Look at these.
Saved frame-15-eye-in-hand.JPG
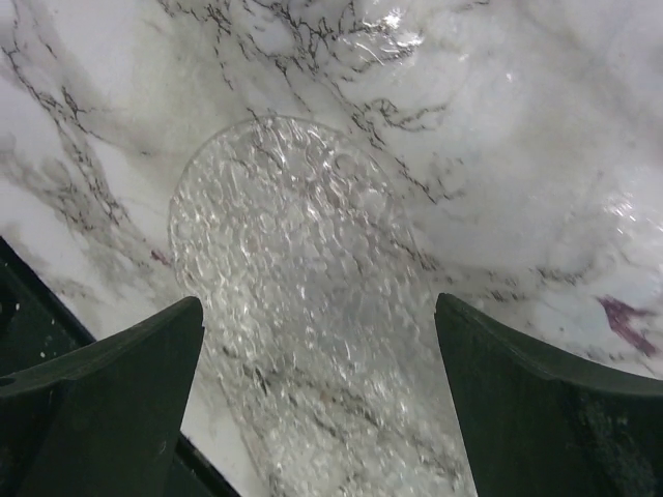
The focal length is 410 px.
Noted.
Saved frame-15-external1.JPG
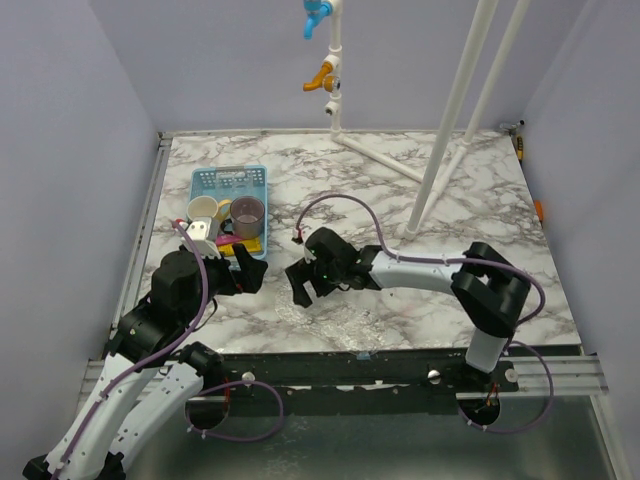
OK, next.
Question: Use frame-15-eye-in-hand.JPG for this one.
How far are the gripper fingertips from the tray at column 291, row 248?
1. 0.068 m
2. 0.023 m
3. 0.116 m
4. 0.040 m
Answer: 4. 0.040 m

